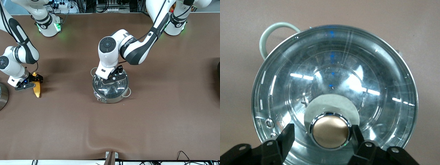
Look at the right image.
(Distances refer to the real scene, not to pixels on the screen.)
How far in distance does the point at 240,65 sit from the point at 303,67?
208 mm

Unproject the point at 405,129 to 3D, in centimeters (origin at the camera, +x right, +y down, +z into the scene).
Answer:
(11.1, 6.9, 19.4)

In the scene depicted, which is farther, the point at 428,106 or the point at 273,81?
the point at 428,106

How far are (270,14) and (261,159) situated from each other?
0.32 meters

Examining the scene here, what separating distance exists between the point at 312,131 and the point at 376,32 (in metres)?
0.27

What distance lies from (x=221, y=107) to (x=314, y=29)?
342 mm

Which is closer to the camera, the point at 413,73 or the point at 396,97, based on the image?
the point at 396,97

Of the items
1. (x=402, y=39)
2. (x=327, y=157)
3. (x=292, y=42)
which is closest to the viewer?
(x=292, y=42)

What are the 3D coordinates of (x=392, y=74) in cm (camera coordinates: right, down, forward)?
(9.2, -1.3, 19.7)

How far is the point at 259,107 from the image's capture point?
7.98 inches

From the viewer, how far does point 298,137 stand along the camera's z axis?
23.9 centimetres

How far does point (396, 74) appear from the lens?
19.3cm

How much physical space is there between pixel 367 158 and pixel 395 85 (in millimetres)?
143

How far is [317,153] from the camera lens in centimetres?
23.3

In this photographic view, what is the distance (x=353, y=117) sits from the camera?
16.2cm

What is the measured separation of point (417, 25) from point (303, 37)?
0.27m

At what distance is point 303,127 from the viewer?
0.24 m

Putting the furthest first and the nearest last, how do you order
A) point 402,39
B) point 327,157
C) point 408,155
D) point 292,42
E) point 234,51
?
point 234,51
point 402,39
point 327,157
point 292,42
point 408,155

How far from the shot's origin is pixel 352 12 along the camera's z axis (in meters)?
0.30

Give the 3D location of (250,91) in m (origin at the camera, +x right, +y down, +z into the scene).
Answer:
(-0.201, 0.024, 0.341)

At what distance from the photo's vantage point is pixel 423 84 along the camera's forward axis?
319mm

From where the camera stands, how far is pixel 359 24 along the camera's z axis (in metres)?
0.31
